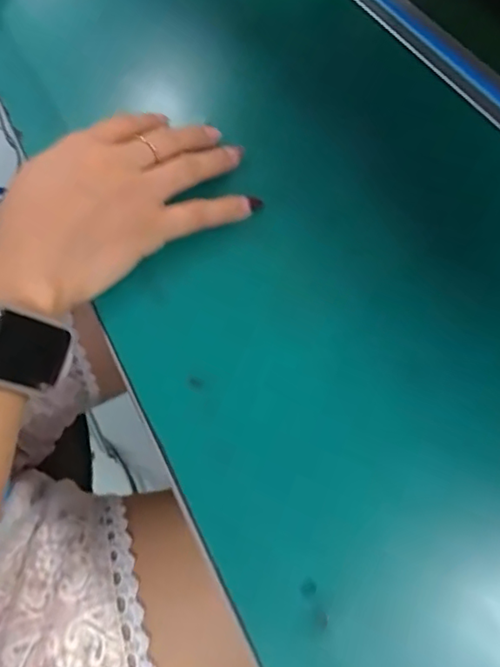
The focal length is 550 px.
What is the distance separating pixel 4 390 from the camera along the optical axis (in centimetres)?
24.4

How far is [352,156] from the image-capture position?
1.568 feet

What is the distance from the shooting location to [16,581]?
32.2 centimetres

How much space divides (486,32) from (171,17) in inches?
12.09

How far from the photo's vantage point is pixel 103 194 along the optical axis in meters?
0.27

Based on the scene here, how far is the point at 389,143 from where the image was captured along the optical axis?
0.45 meters

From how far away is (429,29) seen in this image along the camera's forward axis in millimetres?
409

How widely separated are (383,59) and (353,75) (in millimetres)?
27

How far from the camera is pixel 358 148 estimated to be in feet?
1.54

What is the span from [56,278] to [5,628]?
18.7 centimetres

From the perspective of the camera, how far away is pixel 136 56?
0.60 m

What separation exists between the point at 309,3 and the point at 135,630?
0.46 meters

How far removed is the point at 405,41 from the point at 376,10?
0.131ft

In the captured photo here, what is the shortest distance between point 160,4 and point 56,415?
432 mm

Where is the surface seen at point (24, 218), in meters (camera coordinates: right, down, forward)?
(-0.115, -0.059, 0.263)

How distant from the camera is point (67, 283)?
261mm

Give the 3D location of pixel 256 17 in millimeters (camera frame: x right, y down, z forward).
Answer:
(7, -286, 459)

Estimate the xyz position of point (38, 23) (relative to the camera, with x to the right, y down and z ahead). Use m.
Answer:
(-0.272, -0.400, 0.625)
